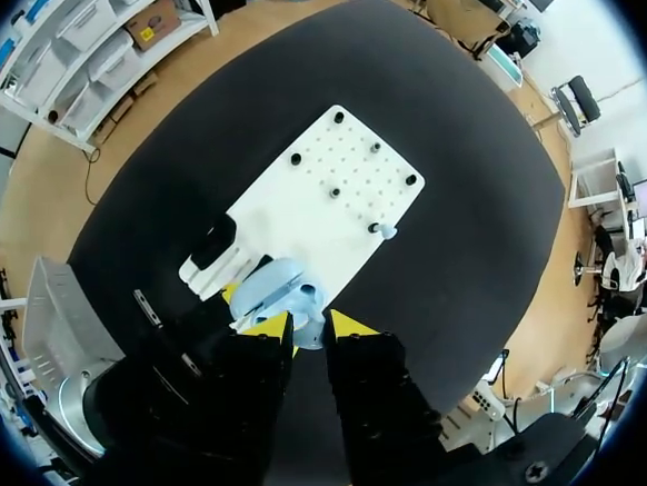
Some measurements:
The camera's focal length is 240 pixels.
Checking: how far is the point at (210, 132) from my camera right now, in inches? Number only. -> 10.2
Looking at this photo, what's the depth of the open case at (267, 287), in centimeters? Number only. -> 12.5
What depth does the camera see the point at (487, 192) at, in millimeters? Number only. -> 302
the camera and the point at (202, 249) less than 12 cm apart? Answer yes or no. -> no
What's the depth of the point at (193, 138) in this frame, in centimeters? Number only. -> 25.7
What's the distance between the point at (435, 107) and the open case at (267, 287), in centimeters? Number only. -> 35.9
